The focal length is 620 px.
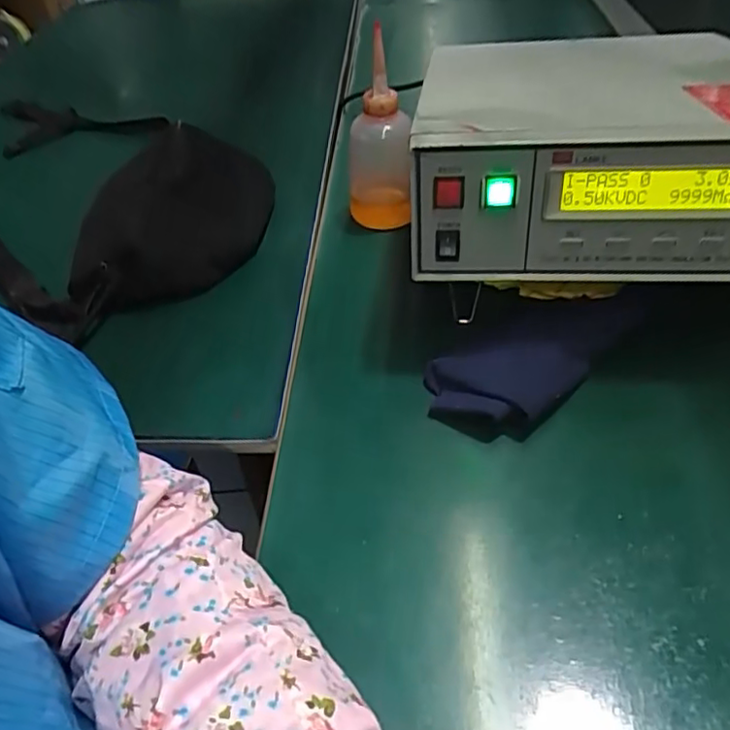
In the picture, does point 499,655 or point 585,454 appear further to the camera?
point 585,454

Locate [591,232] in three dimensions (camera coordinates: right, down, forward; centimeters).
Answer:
(13.9, -8.1, 37.7)

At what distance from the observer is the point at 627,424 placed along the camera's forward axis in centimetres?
39.5

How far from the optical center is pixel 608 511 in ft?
1.154

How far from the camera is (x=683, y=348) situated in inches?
17.15

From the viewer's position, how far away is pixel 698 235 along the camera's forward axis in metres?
0.366

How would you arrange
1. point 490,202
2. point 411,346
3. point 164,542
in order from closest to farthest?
point 164,542
point 490,202
point 411,346

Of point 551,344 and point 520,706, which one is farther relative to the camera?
point 551,344

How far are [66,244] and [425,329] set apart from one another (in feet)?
1.890

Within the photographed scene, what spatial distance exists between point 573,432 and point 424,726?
0.645 ft

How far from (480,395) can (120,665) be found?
0.252 metres

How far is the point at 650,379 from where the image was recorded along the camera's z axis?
1.379ft

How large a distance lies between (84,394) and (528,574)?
0.242 metres

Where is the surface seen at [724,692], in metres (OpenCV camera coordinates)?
(0.164, 0.149, 0.280)

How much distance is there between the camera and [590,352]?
1.381 feet

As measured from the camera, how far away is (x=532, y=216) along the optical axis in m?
0.375

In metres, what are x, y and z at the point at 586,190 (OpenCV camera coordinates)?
(0.131, -0.103, 0.364)

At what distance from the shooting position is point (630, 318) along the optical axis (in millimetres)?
440

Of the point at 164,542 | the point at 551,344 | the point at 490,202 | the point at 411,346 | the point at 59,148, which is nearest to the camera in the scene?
the point at 164,542

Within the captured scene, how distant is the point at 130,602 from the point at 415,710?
5.45 inches

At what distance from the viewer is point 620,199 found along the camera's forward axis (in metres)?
0.365

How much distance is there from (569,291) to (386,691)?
31.5cm

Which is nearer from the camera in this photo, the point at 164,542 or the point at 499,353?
the point at 164,542
